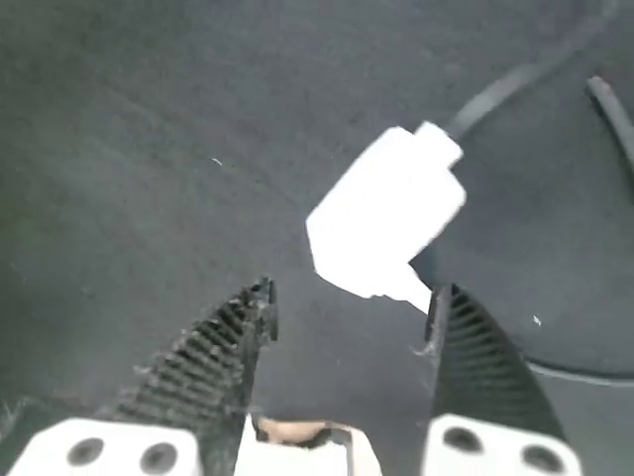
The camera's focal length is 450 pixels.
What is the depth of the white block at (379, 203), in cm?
16.5
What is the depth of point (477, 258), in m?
0.171
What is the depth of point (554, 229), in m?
0.162
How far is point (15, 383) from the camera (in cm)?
22.9
